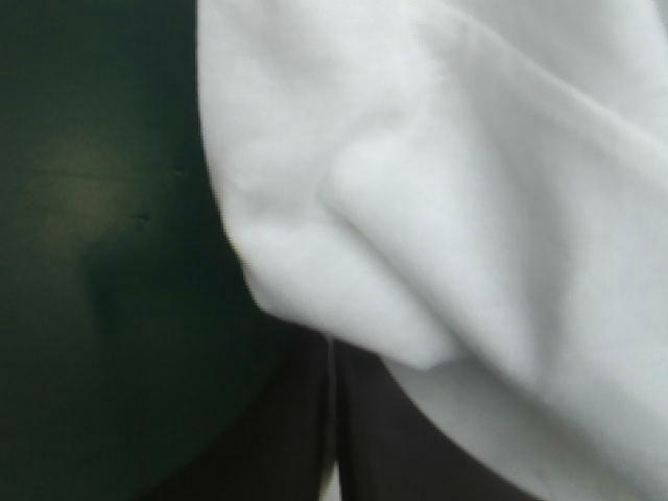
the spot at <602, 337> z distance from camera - 10.5 cm
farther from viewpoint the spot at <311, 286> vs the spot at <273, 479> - The spot at <311, 286>
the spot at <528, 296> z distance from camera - 10.5 cm
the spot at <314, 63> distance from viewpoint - 9.7 cm
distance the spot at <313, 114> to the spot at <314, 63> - 0.9 cm
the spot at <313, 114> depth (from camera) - 9.9 cm
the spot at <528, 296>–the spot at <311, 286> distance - 4.4 cm
